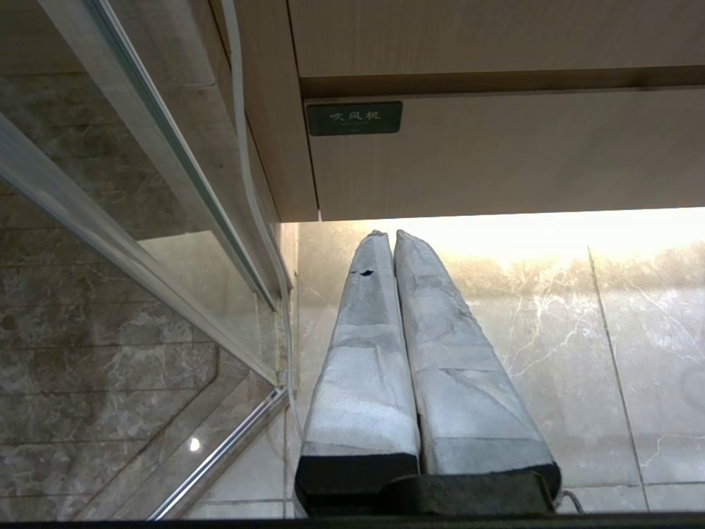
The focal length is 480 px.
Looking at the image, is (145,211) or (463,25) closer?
(145,211)

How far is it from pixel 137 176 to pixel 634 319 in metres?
0.912

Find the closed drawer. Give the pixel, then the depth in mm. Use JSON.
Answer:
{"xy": [562, 150], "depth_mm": 578}

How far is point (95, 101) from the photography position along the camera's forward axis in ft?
0.852

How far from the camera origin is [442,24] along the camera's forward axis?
15.62 inches

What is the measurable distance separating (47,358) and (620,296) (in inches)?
42.31

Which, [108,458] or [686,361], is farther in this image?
[686,361]

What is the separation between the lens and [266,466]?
799mm

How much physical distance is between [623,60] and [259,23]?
333mm

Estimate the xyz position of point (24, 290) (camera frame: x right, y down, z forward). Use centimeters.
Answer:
(-62.6, 5.0, 89.6)

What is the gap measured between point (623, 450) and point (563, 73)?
0.671 m

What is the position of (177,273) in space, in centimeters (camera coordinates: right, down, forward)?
(-13.2, 0.7, 35.8)

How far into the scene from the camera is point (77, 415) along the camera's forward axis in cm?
80.6

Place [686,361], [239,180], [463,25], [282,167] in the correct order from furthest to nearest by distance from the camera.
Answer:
[686,361]
[282,167]
[239,180]
[463,25]

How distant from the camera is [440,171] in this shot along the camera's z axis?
0.612 m

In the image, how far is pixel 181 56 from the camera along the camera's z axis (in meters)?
0.343

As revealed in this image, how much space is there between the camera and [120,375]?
2.749ft

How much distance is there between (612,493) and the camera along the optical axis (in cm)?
78.9
